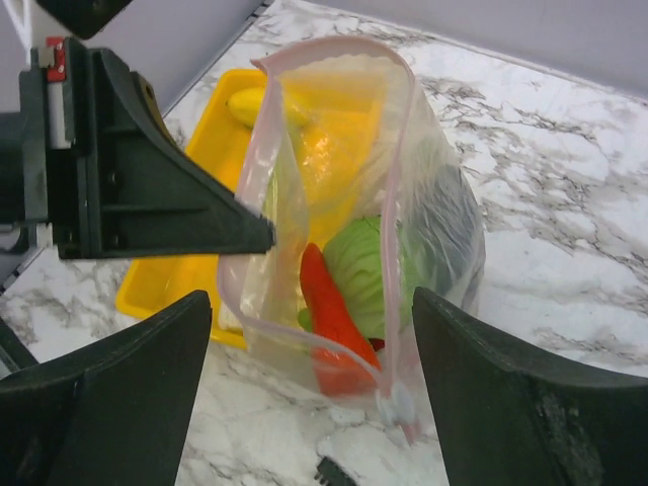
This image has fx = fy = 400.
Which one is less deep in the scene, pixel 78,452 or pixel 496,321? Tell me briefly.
Pixel 78,452 is the nearer one.
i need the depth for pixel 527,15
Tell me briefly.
Somewhere near 50.4 centimetres.
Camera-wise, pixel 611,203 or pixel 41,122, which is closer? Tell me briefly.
Pixel 41,122.
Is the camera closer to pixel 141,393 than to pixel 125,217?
Yes
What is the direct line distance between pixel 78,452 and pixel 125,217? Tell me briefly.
Roughly 14.4 centimetres.
